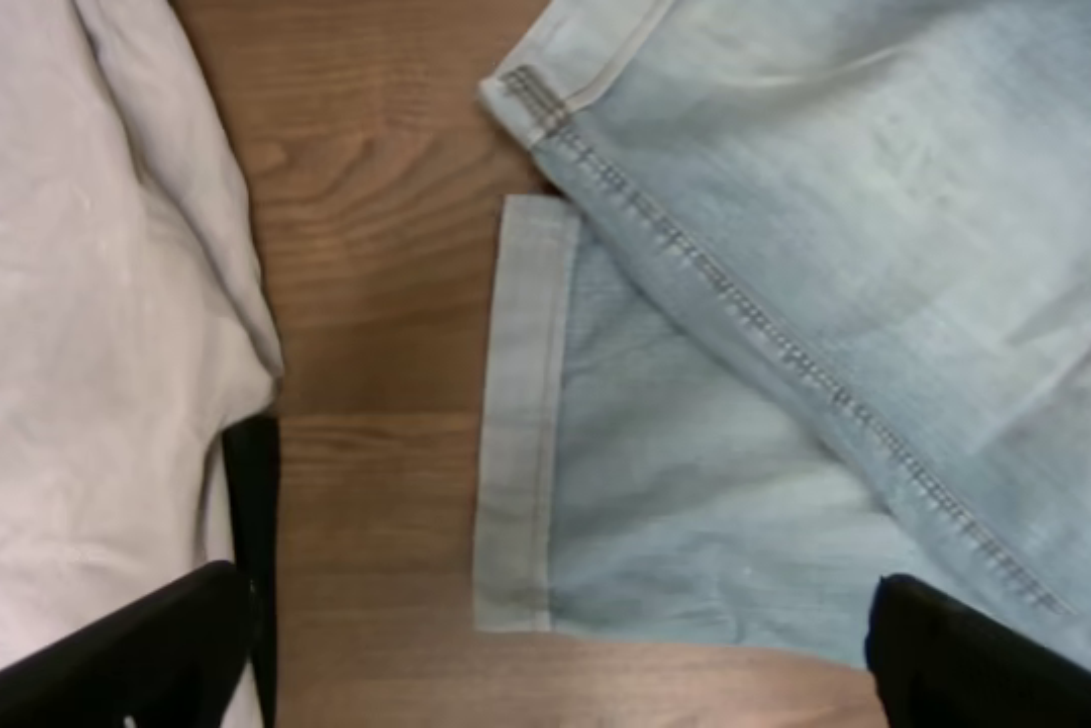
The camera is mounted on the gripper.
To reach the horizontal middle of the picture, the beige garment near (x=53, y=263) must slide right.
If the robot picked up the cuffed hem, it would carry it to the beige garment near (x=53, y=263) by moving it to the left in the frame.
